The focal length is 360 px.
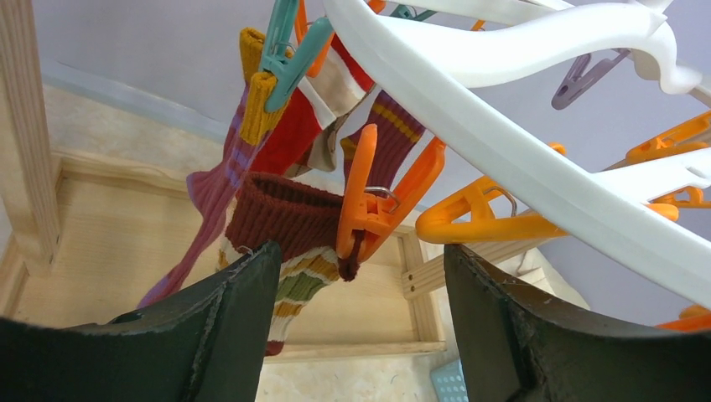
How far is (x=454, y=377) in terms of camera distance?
22.33 inches

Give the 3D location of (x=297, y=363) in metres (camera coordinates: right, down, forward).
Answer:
(-0.089, 0.225, 0.497)

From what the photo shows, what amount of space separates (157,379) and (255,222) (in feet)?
0.282

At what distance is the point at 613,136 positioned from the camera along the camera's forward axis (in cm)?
68.7

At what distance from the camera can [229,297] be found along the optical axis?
0.307ft

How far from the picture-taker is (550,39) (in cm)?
14.4

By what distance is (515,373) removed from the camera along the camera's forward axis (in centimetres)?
8.0

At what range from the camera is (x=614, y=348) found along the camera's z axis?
0.048 m

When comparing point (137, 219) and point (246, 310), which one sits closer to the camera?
point (246, 310)

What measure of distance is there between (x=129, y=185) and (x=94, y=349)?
0.499 meters

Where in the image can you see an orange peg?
(373, 201)

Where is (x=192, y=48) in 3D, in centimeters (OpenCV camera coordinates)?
(-23.6, -21.2, 50.1)

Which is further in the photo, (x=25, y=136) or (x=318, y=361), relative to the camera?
(x=318, y=361)

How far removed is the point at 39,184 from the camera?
0.274 metres

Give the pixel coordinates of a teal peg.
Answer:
[305,63]

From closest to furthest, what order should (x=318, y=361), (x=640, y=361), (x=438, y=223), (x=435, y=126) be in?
1. (x=640, y=361)
2. (x=435, y=126)
3. (x=438, y=223)
4. (x=318, y=361)

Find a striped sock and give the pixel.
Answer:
[281,219]

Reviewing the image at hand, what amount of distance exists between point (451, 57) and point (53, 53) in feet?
1.971

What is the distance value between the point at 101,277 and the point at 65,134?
205 mm

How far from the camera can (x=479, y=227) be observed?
0.126 m
